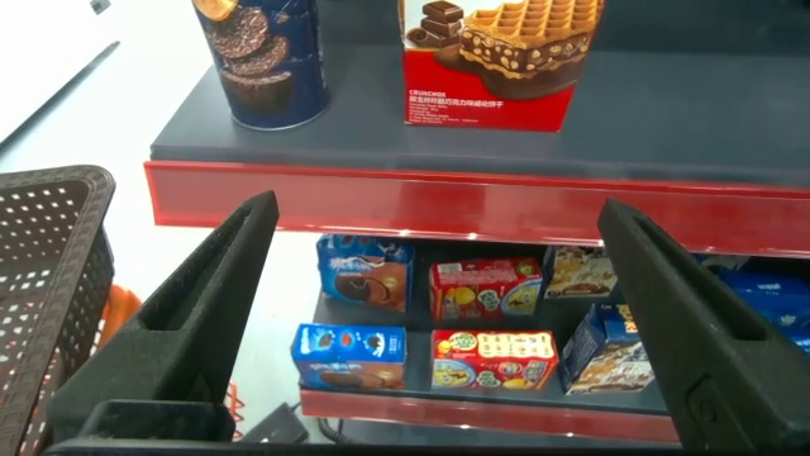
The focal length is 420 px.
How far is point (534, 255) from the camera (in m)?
0.605
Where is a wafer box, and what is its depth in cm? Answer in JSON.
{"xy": [501, 63], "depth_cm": 22.8}
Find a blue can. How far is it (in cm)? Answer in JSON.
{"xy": [267, 63], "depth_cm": 23.4}
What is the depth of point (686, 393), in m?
0.086
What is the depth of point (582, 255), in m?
0.567
